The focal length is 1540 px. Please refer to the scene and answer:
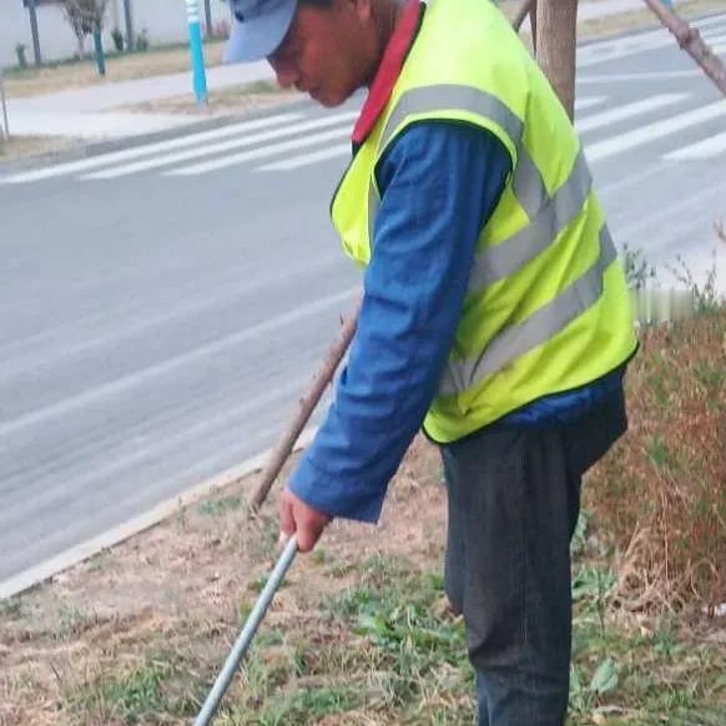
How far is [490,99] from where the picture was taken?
2.50 m

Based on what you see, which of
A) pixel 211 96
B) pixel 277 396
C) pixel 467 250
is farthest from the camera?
pixel 211 96

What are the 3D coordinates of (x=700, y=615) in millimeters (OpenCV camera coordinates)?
(886, 664, 4062)

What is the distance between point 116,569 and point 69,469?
1346mm

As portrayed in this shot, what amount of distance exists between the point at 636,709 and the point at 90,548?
7.29 feet

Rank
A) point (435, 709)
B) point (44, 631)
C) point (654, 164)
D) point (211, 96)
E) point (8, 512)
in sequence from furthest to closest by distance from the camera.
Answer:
1. point (211, 96)
2. point (654, 164)
3. point (8, 512)
4. point (44, 631)
5. point (435, 709)

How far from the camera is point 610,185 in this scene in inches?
474

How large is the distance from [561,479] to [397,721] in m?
1.15

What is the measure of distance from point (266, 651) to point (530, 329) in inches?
69.2

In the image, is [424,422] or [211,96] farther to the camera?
[211,96]

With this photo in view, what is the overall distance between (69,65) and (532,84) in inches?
1212

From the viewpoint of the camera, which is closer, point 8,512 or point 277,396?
point 8,512

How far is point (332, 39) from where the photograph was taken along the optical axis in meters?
2.61

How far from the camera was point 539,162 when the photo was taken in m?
2.64

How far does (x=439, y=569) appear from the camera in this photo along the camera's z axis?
4585mm

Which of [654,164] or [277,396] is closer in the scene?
[277,396]

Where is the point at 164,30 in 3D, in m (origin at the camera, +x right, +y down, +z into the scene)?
(-4.53, -7.54, 35.48)

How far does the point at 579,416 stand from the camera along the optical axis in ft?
9.02

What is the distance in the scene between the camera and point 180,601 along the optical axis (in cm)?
463

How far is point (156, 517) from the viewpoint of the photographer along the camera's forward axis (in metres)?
5.42

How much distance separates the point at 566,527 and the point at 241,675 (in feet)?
4.78

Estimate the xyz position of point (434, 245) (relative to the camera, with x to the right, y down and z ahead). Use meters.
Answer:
(0.11, -0.19, 2.48)

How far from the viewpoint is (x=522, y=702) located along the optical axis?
2919mm
